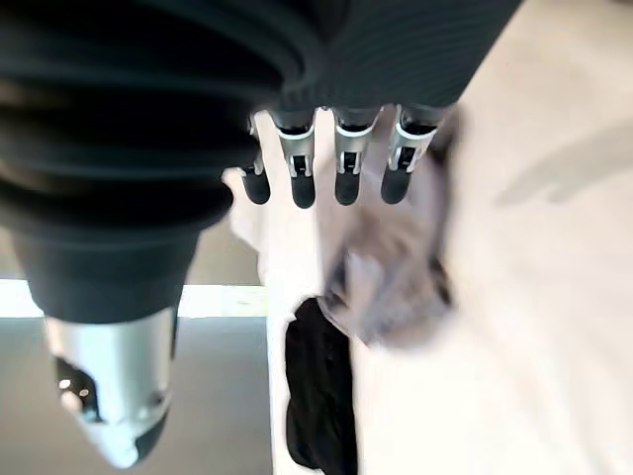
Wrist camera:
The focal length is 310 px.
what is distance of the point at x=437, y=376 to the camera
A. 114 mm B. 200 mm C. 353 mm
C.

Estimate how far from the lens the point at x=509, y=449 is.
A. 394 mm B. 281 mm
B.

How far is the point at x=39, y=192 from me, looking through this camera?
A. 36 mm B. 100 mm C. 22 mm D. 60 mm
D.

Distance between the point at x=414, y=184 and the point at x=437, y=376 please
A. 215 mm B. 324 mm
A.

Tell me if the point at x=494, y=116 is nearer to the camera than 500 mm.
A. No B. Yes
B.

